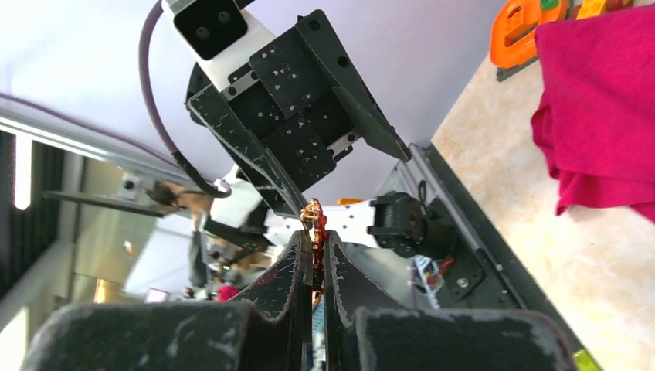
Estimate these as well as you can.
At what distance from the camera does the surface at (x=141, y=113) appear?
A) 45.6 cm B) 18.6 cm C) 71.4 cm D) 29.2 cm
C)
Depth to the surface at (x=7, y=144), please.
A) 263.4 cm B) 69.9 cm C) 511.4 cm D) 135.7 cm
A)
Which is closer to the camera if you compare the brooch @ (x=315, y=220) and the surface at (x=607, y=182)?
A) the surface at (x=607, y=182) B) the brooch @ (x=315, y=220)
B)
farther from camera: the surface at (x=455, y=52) than the surface at (x=302, y=182)?
A) Yes B) No
A)
